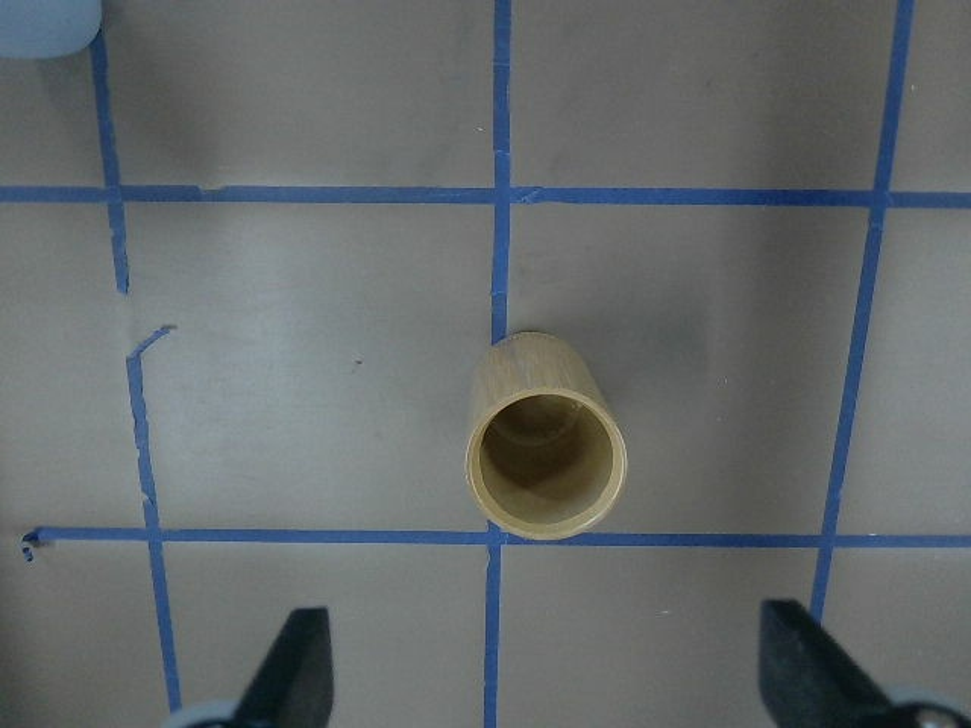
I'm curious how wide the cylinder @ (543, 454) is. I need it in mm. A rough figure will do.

77 mm.

